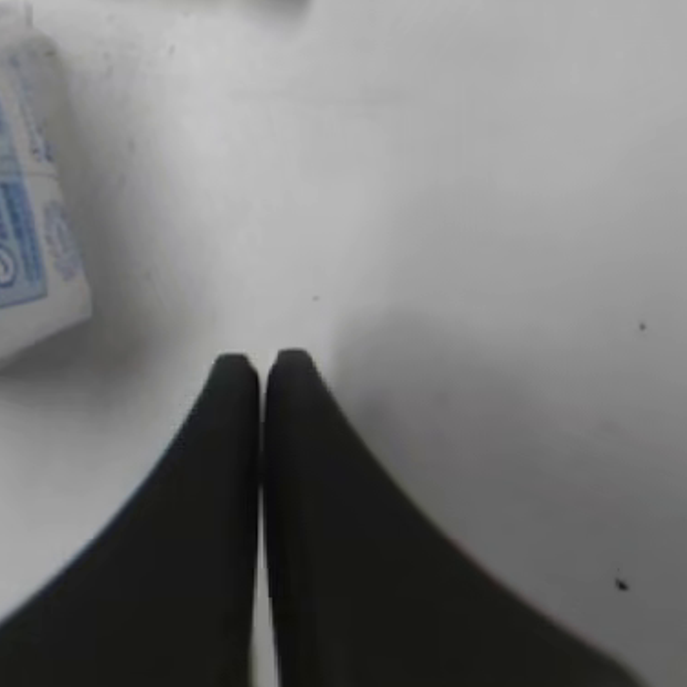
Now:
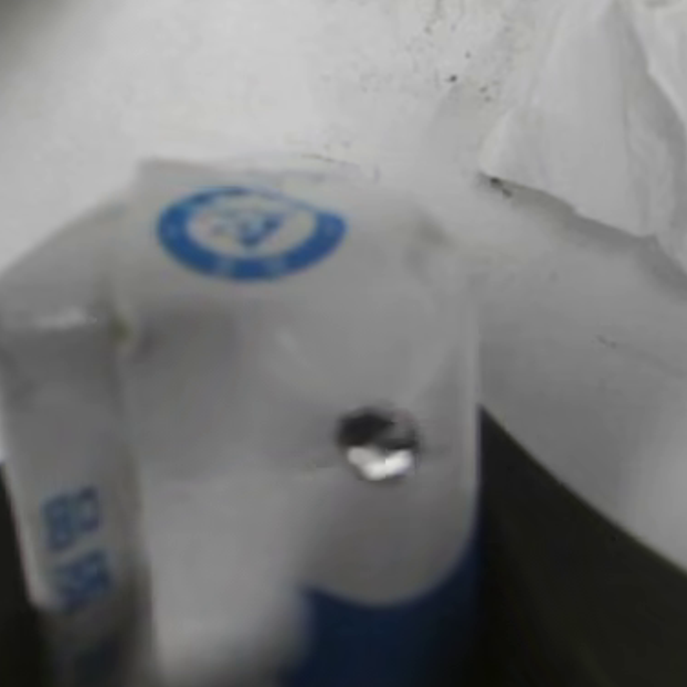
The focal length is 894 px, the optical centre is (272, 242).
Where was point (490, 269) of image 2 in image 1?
[109, 59]
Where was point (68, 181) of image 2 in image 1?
out of view
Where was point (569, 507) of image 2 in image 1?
on the gripper
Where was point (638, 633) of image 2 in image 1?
on the gripper
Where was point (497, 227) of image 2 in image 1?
[102, 18]
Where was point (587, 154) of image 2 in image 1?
out of view
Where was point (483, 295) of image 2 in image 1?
[111, 85]
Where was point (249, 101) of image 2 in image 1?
out of view
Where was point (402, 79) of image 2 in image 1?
out of view
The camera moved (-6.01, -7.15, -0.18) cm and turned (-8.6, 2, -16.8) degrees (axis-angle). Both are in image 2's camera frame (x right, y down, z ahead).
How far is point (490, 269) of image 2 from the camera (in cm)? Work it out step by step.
In image 1: (109, 59)
Lens distortion: small
With the camera's turn undone = (109, 59) rotated by (8.6, -2, 16.8) degrees = (152, -133)
Disparity in y = -133 − 269 = -402 px
Pixels from centre = -133 − 242 = -375 px
Depth = (focal length × move down − pixels from centre × move ahead) / disparity = (894 × (-7.15) − (-375) × (-0.18)) / (-402) = (-6392.1 − 67.5) / (-402) = -6459.6 / (-402) = 16.1 cm
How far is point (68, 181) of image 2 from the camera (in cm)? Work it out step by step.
In image 1: out of view, so can't triangulate
Depth by eye ≈ 16.5 cm
